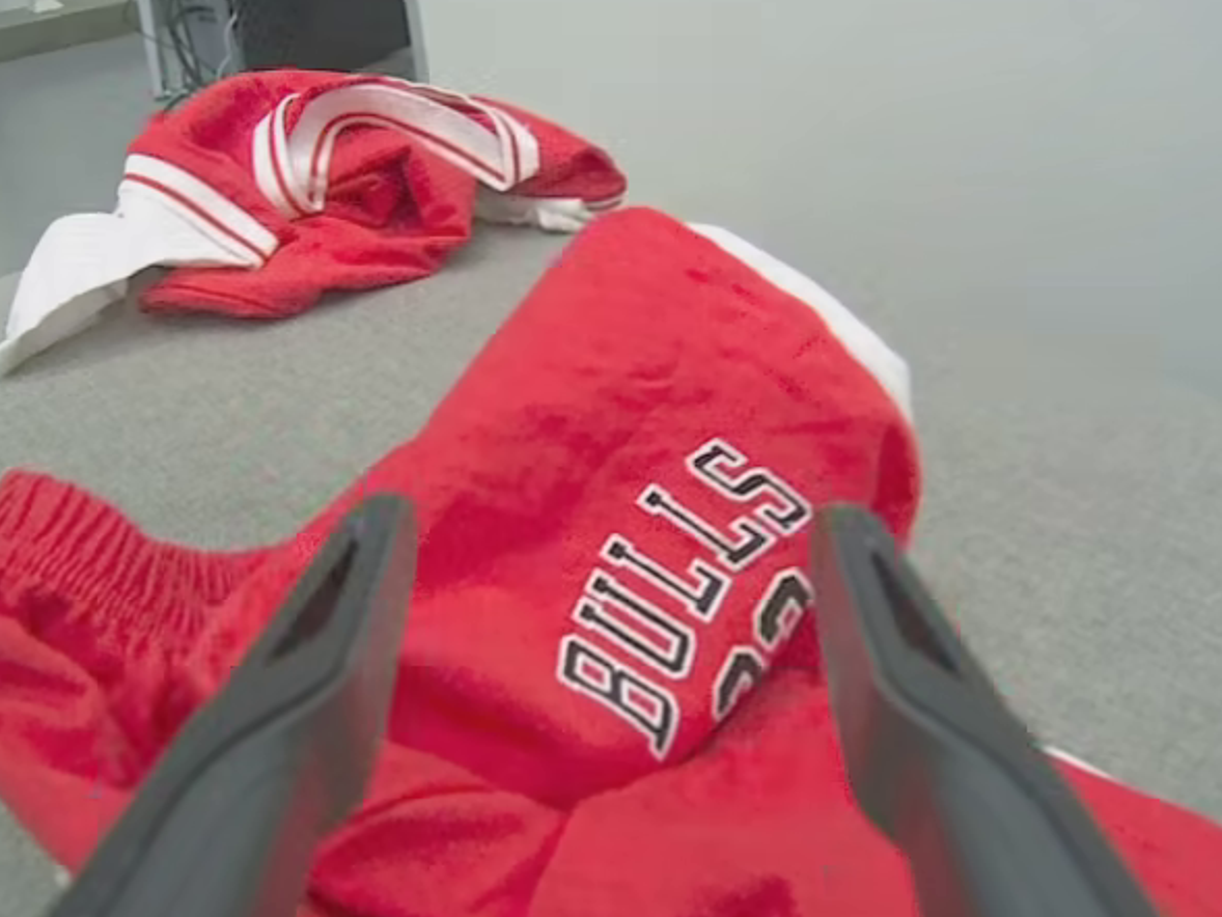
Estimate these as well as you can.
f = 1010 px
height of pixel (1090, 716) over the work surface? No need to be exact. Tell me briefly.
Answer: It's 0 cm up.
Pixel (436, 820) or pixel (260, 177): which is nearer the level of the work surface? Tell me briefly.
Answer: Pixel (260, 177) is lower.
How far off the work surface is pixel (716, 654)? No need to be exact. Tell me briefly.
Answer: Its height is 5 cm.
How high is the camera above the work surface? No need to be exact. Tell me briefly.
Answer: The camera is at 19 cm.
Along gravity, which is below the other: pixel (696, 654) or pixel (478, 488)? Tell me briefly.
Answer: Pixel (696, 654) is lower.
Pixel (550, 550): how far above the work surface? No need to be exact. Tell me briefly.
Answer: It's 6 cm up.
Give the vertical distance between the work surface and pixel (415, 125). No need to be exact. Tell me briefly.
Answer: Its height is 4 cm.
